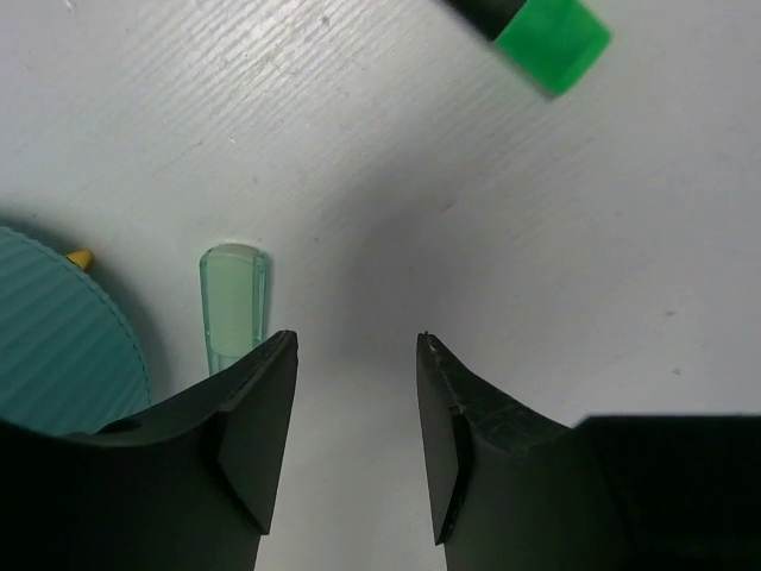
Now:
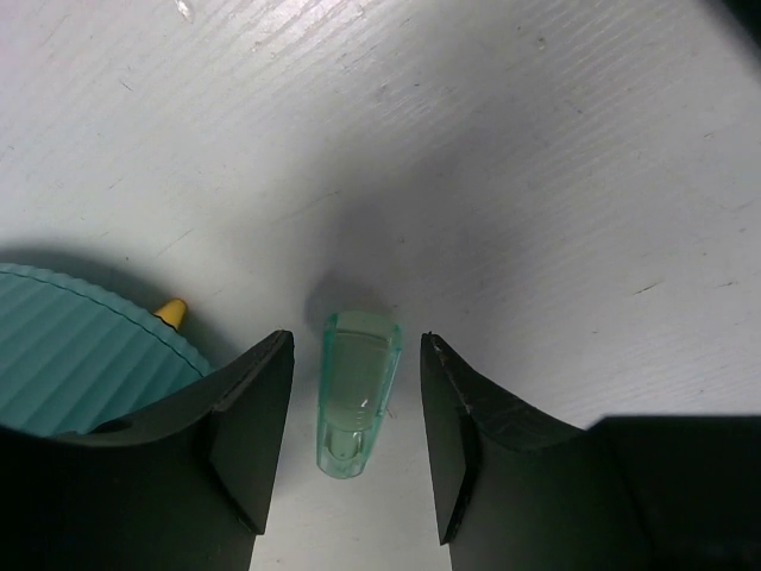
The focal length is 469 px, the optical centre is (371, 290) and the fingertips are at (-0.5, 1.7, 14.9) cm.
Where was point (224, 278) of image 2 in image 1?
[120, 226]
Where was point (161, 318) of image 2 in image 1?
[73, 262]
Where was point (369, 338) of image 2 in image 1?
[236, 263]
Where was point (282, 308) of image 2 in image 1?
[170, 249]
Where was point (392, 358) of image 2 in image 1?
[258, 279]
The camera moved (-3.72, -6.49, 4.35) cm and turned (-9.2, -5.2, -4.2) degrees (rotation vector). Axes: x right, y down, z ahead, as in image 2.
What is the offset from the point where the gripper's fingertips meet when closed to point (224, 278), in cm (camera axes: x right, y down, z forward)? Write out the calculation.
Same point in image 1: (120, 226)
Lens distortion: small
With the camera's turn undone = (120, 226) rotated by (9.2, 5.2, 4.2) degrees = (172, 135)
Shift in y = 135 - 278 = -143 px
Pixels from centre = 135 - 290 = -155 px
Depth = (focal length * move down - pixels from centre * move ahead) / shift = (469 * (-6.49) - (-155) * 4.35) / (-143) = (-3043.81 - (-674.25)) / (-143) = -2369.56 / (-143) = 16.6 cm
Right of the camera = (x - centre x) * depth / focal length = (224 - 371) * 16.6 / 469 = -5.2 cm
Down from the camera = (y - centre y) * depth / focal length = (278 - 290) * 16.6 / 469 = -0.4 cm
From the fingertips = (right, down, depth) - fingertips = (-5.2, -0.4, 16.6) - (-0.5, 1.7, 14.9) = (-4.7, -2.1, 1.7) cm
If I closed now, would that point be between the fingertips? no
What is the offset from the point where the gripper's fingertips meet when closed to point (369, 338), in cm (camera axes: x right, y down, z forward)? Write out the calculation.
Same point in image 1: (236, 263)
Lens distortion: small
With the camera's turn undone = (236, 263) rotated by (9.2, 5.2, 4.2) degrees = (284, 179)
Shift in y = 179 - 338 = -159 px
Pixels from centre = 179 - 290 = -111 px
Depth = (focal length * move down - pixels from centre * move ahead) / shift = (469 * (-6.49) - (-111) * 4.35) / (-159) = (-3043.81 - (-482.85)) / (-159) = -2560.96 / (-159) = 16.1 cm
Right of the camera = (x - centre x) * depth / focal length = (369 - 371) * 16.1 / 469 = -0.1 cm
Down from the camera = (y - centre y) * depth / focal length = (338 - 290) * 16.1 / 469 = 1.6 cm
From the fingertips = (right, down, depth) - fingertips = (-0.1, 1.6, 16.1) - (-0.5, 1.7, 14.9) = (0.4, -0.1, 1.2) cm
If I closed now, would that point be between the fingertips? maybe
